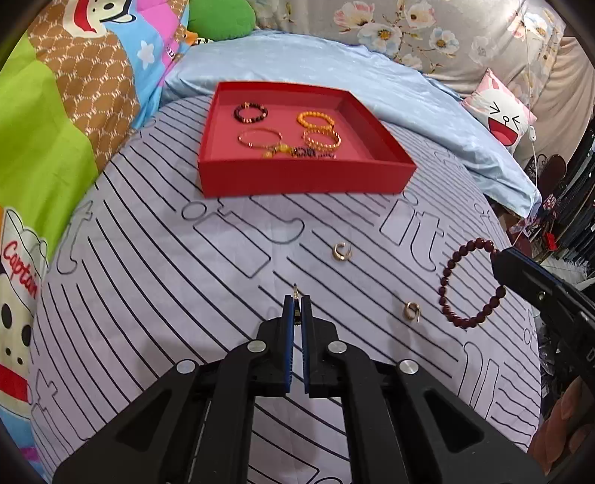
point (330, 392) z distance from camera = 6.6 centimetres.
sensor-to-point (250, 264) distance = 19.2 centimetres.
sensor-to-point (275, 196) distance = 23.7 centimetres.
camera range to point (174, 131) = 28.2 centimetres.
